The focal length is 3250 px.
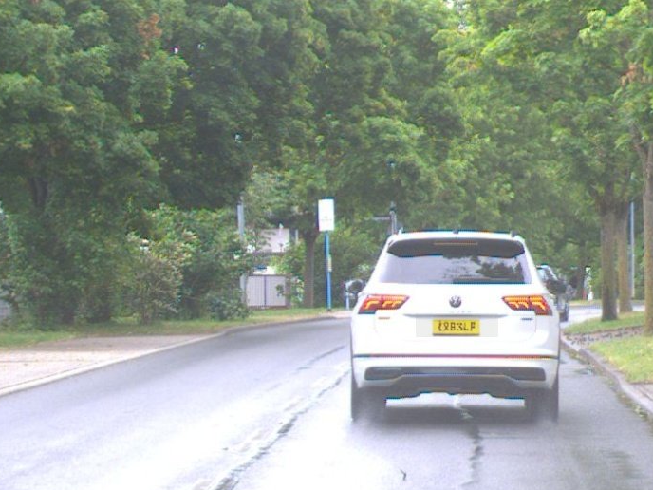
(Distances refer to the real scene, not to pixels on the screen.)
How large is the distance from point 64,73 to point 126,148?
2.60 metres

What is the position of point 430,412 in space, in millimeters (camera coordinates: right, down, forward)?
(891, 1435, 28010)

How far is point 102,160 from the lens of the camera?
54.5 meters

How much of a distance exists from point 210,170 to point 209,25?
305 centimetres

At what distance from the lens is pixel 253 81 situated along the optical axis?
6347cm

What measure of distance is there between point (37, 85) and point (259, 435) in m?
25.9

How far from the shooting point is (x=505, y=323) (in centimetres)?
2714

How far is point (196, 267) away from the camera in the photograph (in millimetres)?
69070

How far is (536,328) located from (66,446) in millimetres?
4903

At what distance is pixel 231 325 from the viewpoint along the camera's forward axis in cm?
5994

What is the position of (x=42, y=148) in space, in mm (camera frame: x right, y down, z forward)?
(-4658, -1571, 53780)

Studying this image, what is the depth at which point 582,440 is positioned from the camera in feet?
80.7

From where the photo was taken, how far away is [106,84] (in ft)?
171

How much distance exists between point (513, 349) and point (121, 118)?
25731 mm

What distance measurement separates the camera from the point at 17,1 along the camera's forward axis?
50.8 m

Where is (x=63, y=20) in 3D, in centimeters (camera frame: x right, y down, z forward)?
(-409, -347, 5096)

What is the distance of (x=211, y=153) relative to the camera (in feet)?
212
